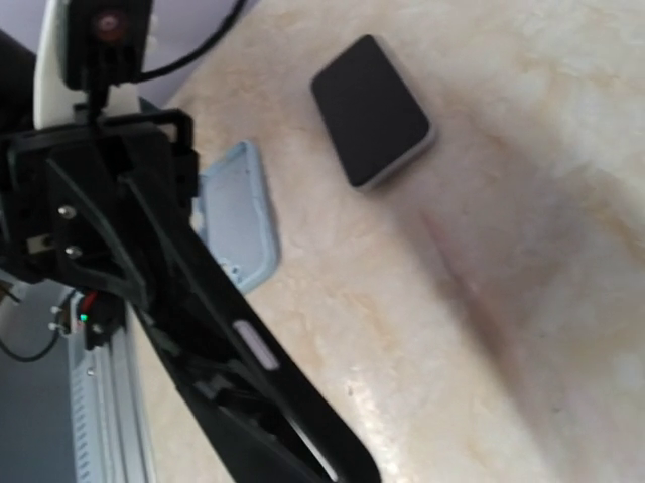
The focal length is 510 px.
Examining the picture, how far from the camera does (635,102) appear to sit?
250 mm

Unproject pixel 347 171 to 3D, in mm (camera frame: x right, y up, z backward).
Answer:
(21, 50, -362)

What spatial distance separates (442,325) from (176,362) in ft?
0.51

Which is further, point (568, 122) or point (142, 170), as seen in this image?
point (568, 122)

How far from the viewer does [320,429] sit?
0.399ft

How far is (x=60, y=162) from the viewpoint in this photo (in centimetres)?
19.9

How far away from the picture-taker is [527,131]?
0.29m

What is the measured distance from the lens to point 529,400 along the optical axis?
235mm

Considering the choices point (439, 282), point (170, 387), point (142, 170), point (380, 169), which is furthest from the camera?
point (170, 387)

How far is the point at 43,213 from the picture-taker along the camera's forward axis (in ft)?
0.75

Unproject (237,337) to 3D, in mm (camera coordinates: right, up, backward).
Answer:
(-22, -26, -138)

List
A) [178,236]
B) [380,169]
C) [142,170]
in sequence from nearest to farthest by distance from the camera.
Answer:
[178,236] → [142,170] → [380,169]

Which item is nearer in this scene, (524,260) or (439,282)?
(524,260)

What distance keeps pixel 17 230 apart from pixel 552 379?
26.5cm

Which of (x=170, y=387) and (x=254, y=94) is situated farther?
(x=254, y=94)

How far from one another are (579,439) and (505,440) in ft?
0.12

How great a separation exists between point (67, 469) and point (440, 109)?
1.644 feet

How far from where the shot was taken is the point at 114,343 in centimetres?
50.8

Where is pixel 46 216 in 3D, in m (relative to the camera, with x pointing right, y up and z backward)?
(-0.130, 0.012, -0.229)

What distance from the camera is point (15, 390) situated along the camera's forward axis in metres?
0.65

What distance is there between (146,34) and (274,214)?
0.754 ft

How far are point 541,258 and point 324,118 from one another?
0.21m

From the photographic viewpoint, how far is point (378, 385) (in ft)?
0.96
